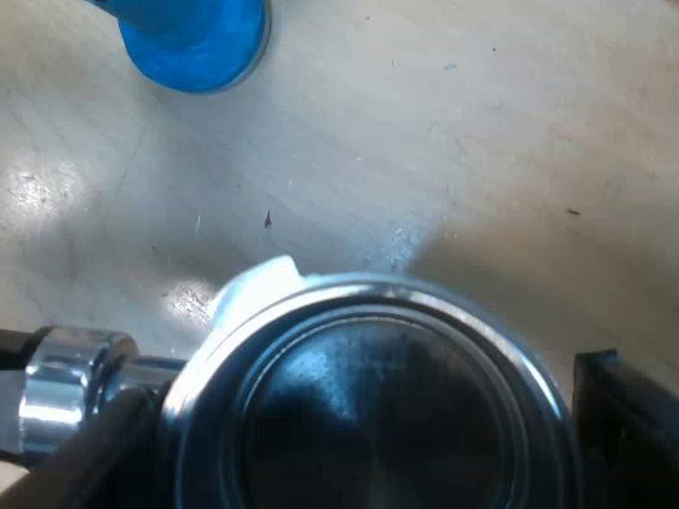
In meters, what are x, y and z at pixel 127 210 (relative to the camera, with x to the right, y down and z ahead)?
(-0.076, -0.016, 0.277)

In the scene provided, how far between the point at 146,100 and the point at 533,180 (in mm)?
138

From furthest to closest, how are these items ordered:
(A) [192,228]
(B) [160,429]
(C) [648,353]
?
(A) [192,228] > (C) [648,353] > (B) [160,429]

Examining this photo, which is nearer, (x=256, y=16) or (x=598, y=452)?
(x=598, y=452)

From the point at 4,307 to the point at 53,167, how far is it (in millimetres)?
55

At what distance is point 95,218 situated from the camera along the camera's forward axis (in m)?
0.28

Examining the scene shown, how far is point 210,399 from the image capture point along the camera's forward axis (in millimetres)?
112

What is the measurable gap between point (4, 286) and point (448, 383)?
21.6 cm

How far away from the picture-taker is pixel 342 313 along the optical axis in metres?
0.12

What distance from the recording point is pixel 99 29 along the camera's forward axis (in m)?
0.28

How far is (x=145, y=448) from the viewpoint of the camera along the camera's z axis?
10.4cm

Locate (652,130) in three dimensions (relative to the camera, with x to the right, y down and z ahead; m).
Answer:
(0.099, -0.039, 0.241)

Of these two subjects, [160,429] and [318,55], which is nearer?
[160,429]

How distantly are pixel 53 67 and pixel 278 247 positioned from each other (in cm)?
10.6

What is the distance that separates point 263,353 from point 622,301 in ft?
0.53

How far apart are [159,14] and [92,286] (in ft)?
0.35

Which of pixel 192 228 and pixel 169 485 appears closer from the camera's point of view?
pixel 169 485

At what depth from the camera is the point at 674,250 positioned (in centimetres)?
24.1

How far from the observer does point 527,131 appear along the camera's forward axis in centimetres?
24.9

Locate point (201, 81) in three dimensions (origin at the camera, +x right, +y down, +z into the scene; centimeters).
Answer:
(-4.6, -5.8, 25.7)

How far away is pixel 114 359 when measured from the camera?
0.14m

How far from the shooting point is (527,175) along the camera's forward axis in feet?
0.82

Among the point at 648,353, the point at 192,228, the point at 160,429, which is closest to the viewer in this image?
the point at 160,429
